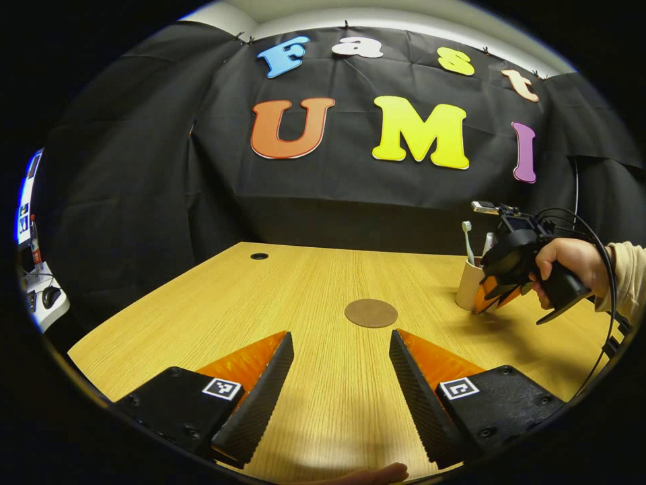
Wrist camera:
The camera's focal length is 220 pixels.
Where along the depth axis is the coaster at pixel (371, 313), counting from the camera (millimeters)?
326 mm

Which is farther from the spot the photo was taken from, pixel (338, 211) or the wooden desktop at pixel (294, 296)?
Pixel (338, 211)

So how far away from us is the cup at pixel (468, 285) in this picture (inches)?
12.4 in

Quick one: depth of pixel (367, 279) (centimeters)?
46.1 cm

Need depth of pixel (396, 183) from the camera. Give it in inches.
24.2 in

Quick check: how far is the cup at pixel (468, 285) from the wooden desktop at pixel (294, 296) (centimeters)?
32.0 cm

